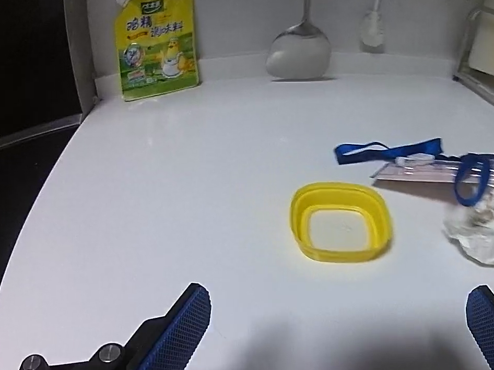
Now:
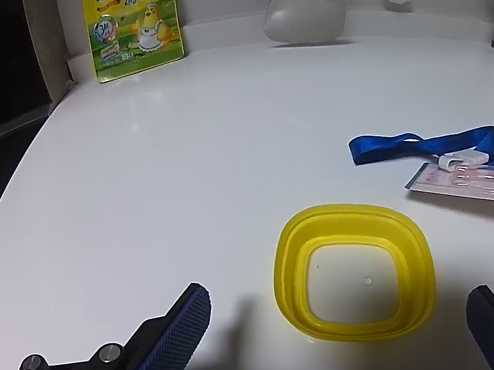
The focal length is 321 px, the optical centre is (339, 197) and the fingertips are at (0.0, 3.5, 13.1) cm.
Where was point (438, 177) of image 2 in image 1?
[396, 171]
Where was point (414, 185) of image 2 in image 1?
[378, 176]
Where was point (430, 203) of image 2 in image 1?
[389, 189]
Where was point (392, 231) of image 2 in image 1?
[364, 201]
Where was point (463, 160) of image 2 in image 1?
[414, 160]
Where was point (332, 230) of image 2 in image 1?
[324, 200]
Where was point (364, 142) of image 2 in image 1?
[344, 148]
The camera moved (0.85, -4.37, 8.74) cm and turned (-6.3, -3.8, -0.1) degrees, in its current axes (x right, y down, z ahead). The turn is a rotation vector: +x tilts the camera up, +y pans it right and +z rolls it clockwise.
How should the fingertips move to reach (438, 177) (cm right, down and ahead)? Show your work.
In image 1: (396, 171)
Lens distortion: small
Corrected for the turn = (396, 171) rotated by (6.3, 3.8, 0.1) degrees = (419, 134)
Shift in y = 134 - 177 = -43 px
Pixels from centre = 134 - 197 = -63 px
Depth = (focal length × move down - pixels from centre × move ahead) / shift = (321 × (-4.37) - (-63) × 8.74) / (-43) = (-1402.77 - (-550.62)) / (-43) = -852.15 / (-43) = 19.8 cm
Right of the camera ≈ 6.3 cm
Down from the camera ≈ -1.3 cm
Offset = (right, down, depth) - fingertips = (6.3, -1.3, 19.8) - (0.0, 3.5, 13.1) = (6.3, -4.8, 6.7) cm
Would the fingertips close on that exact spot? no
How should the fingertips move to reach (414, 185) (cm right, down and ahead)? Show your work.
In image 1: (378, 176)
Lens distortion: small
Corrected for the turn = (378, 176) rotated by (6.3, 3.8, 0.1) degrees = (401, 140)
Shift in y = 140 - 185 = -45 px
Pixels from centre = 140 - 197 = -57 px
Depth = (focal length × move down - pixels from centre × move ahead) / shift = (321 × (-4.37) - (-57) × 8.74) / (-45) = (-1402.77 - (-498.18)) / (-45) = -904.59 / (-45) = 20.1 cm
Right of the camera = (x - centre x) × depth / focal length = (414 - 339) × 20.1 / 321 = 4.7 cm
Down from the camera = (y - centre y) × depth / focal length = (185 - 197) × 20.1 / 321 = -0.8 cm
Offset = (right, down, depth) - fingertips = (4.7, -0.8, 20.1) - (0.0, 3.5, 13.1) = (4.7, -4.3, 7.0) cm
Would the fingertips close on that exact spot? no
